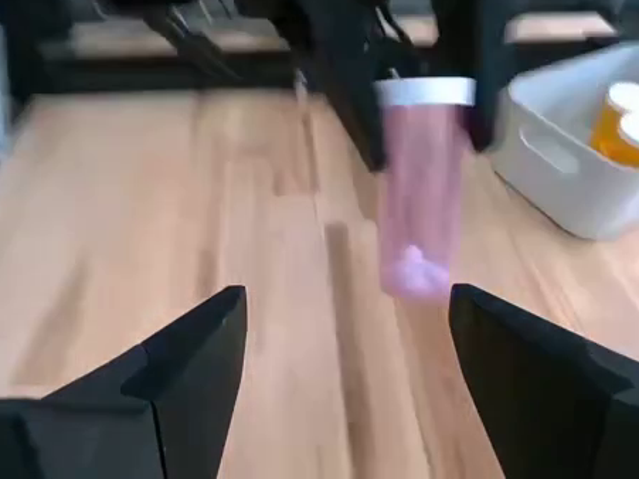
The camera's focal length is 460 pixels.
Q: lateral offset of the pink medicine bottle at (424, 194) from the end effector's fingertips. Use a full sentence.

With respect to the gripper tips, the lateral displacement of the pink medicine bottle at (424, 194) is 23 millimetres right.

How far away from the viewer does the pink medicine bottle at (424, 194) sit? Use a full sentence.

Measured from the camera, the pink medicine bottle at (424, 194) is 136 millimetres away.

In the gripper's own coordinates, how far up or down is the pink medicine bottle at (424, 194) from its approach axis? Use a full sentence.

According to the wrist camera, the pink medicine bottle at (424, 194) sits relative to the claw's center line at 16 millimetres up.

